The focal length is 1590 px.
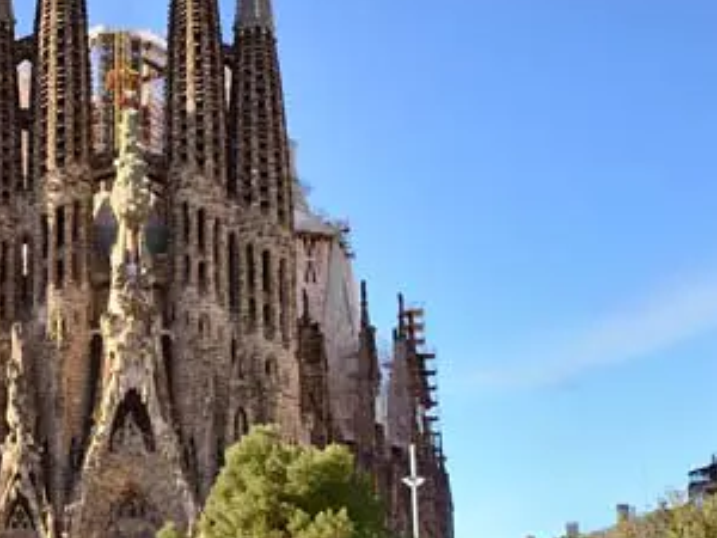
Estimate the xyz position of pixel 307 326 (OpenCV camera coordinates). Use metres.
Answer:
(-1.96, 2.18, 60.84)

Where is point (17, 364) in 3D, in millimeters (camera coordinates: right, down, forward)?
(-10950, 3111, 50645)

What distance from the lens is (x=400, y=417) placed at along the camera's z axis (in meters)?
71.2

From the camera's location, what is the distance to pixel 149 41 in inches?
2736

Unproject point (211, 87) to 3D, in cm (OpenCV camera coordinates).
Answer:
(-520, -645, 5633)

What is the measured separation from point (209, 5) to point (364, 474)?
78.7 ft

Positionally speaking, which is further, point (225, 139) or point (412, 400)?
point (412, 400)

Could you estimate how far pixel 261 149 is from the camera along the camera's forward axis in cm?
5710

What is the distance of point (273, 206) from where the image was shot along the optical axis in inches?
2231

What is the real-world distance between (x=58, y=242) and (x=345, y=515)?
21345 mm

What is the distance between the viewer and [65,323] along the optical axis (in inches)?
2054

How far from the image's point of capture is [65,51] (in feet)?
180

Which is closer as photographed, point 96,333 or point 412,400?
point 96,333

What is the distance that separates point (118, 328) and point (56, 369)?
2545 mm

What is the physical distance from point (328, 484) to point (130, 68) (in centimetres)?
3528

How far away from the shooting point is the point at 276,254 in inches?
2215

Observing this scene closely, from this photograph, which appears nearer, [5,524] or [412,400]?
[5,524]

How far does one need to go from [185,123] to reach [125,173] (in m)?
3.40

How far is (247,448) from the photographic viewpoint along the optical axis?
1482 inches

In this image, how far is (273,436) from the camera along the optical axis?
128ft

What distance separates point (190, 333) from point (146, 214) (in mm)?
4243
